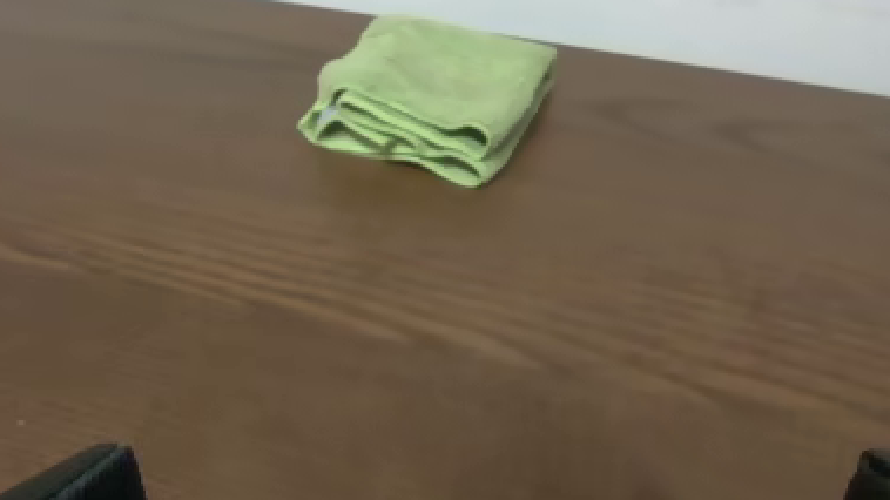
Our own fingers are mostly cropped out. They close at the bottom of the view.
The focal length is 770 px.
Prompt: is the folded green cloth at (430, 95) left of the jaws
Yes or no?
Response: yes

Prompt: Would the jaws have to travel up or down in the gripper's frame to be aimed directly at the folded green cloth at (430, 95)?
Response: down

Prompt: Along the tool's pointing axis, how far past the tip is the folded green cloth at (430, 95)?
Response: 374mm

